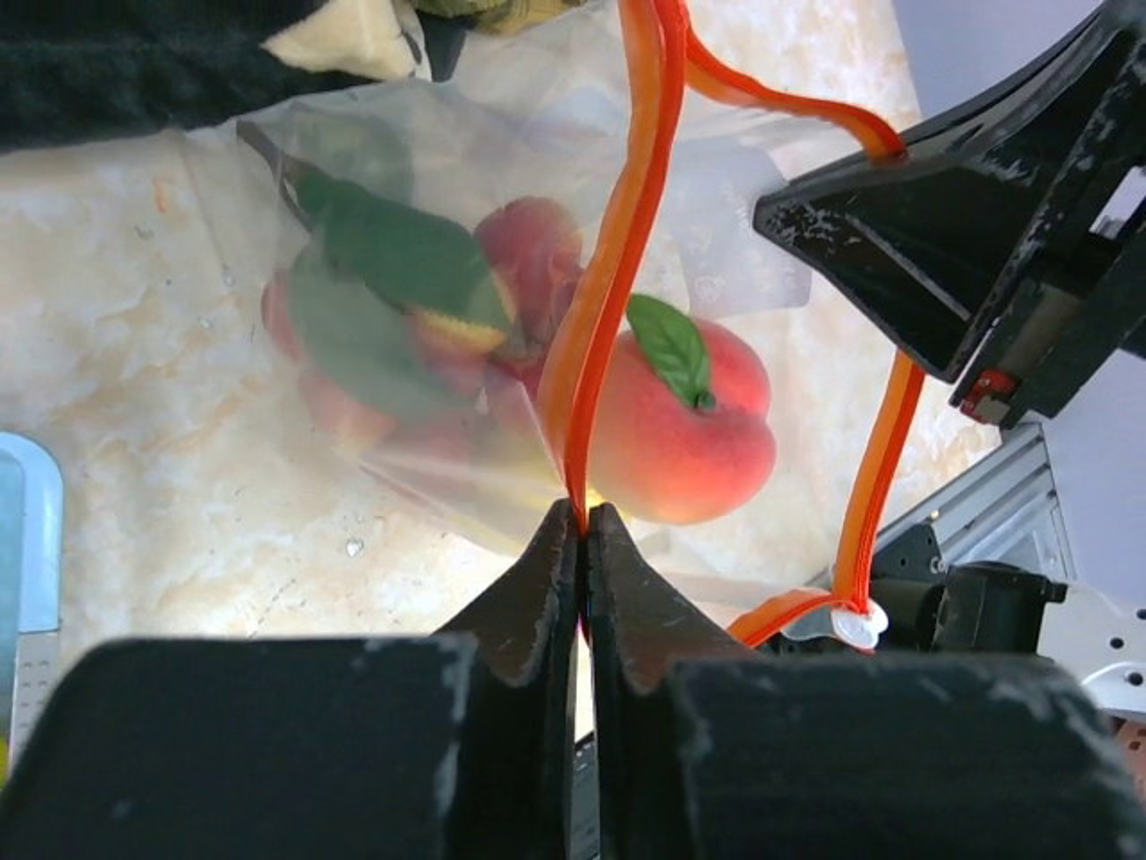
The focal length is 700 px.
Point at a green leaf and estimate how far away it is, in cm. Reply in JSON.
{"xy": [667, 332], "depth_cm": 22.3}
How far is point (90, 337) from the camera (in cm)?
30.4
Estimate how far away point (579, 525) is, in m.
0.135
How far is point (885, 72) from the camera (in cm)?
60.0
